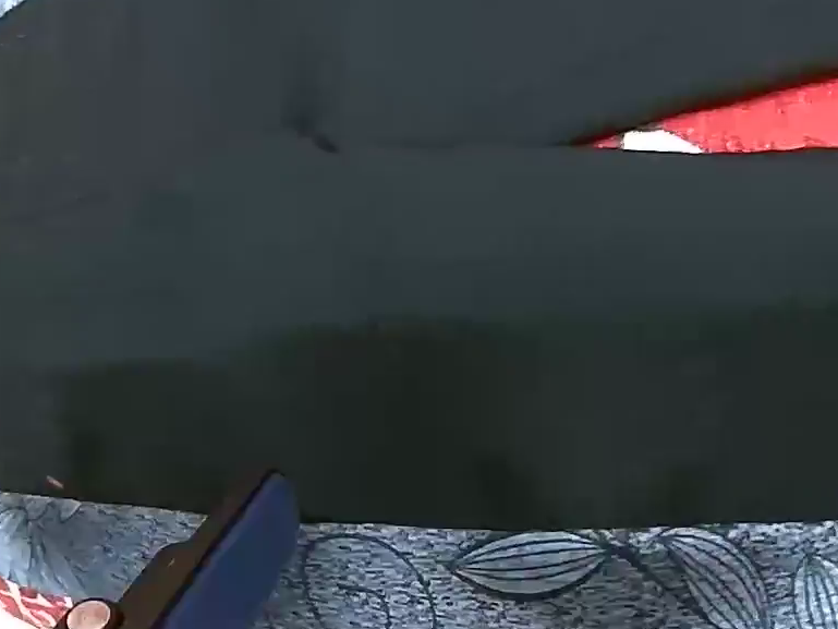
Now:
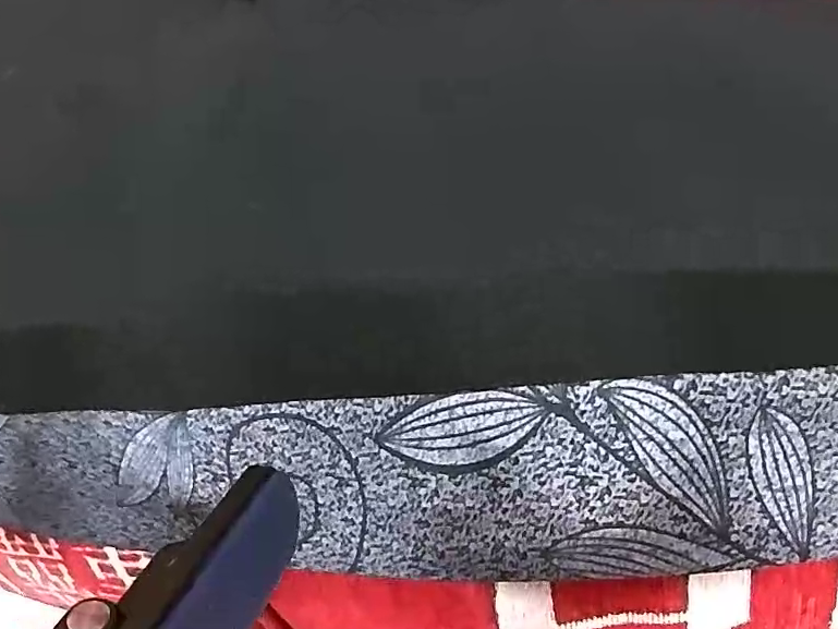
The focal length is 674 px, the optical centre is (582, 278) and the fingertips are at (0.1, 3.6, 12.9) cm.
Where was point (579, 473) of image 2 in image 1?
[636, 606]
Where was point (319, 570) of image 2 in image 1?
out of view
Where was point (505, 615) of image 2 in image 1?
out of view
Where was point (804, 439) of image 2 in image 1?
out of view
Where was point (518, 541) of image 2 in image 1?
out of view
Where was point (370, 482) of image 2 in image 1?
[441, 602]
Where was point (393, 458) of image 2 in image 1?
[464, 583]
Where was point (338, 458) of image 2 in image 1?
[411, 579]
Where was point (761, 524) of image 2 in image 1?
out of view
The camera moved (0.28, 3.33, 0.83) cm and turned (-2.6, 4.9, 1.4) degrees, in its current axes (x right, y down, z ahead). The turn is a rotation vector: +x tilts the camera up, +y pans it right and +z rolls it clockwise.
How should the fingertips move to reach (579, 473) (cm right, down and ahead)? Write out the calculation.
Match in image 1: (636, 606)
Lens distortion: too large to triangulate
Depth by eye ≈ 16.9 cm
Right of the camera = (x - centre x) · depth / focal length = (579 - 582) · 16.9 / 674 = -0.1 cm
Down from the camera = (y - centre y) · depth / focal length = (473 - 278) · 16.9 / 674 = 4.9 cm
Offset = (right, down, depth) - fingertips = (-0.1, 4.9, 16.9) - (0.1, 3.6, 12.9) = (-0.2, 1.3, 4.0) cm
Between the fingers? no
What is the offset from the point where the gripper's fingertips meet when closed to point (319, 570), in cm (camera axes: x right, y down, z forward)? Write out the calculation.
Match in image 1: out of view, so can't triangulate
Depth by eye ≈ 16.6 cm
Right of the camera ≈ -7.4 cm
Down from the camera ≈ 8.2 cm
Offset = (right, down, depth) - fingertips = (-7.4, 8.2, 16.6) - (0.1, 3.6, 12.9) = (-7.5, 4.6, 3.7) cm
Between the fingers? no
